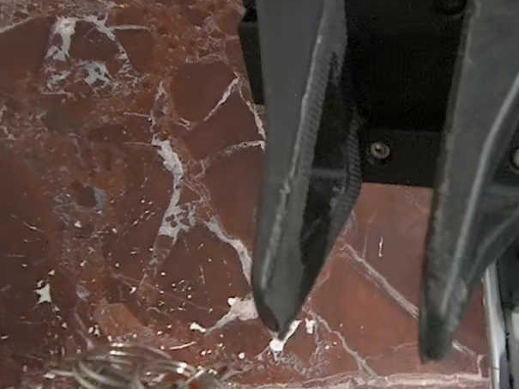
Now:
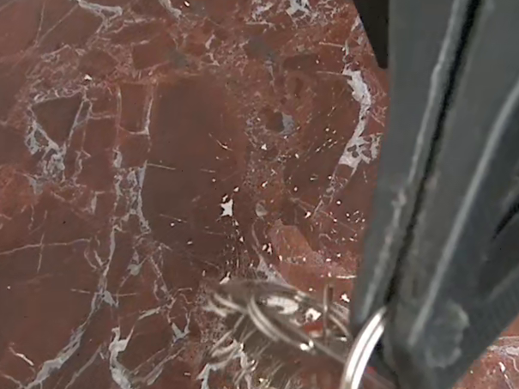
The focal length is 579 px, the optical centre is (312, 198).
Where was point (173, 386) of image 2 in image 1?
out of view
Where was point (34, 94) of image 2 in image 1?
out of view
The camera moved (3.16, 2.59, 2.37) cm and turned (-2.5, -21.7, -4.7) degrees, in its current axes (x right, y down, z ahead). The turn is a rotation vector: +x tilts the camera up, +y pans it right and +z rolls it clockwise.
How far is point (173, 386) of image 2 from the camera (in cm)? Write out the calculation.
In image 1: out of view, so can't triangulate
Depth by eye ≈ 33.4 cm
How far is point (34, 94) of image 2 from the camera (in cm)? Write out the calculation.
In image 1: out of view, so can't triangulate
Depth by eye ≈ 45.1 cm
